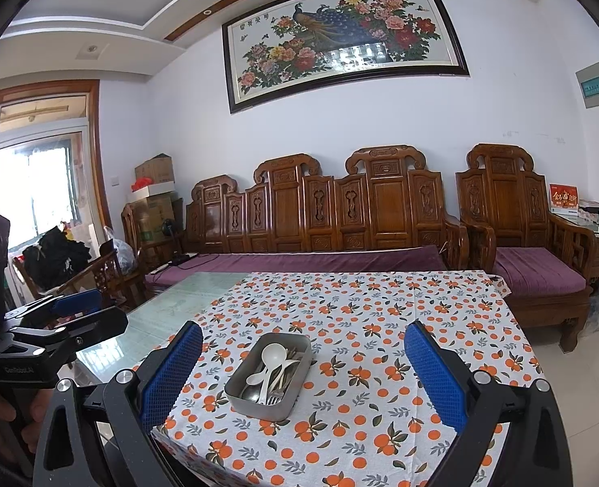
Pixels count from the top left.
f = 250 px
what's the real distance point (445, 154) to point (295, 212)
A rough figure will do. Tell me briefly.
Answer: Close to 4ft.
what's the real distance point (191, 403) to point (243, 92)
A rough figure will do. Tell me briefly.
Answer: Close to 7ft.
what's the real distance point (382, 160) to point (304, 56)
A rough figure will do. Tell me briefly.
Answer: Close to 3ft.
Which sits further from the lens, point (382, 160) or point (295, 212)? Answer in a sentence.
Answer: Point (295, 212) lies farther out.
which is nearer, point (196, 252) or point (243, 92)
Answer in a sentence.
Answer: The nearer one is point (243, 92).
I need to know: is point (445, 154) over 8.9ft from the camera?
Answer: no
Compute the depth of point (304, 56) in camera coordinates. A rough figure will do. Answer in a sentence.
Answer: It's about 5ft away.
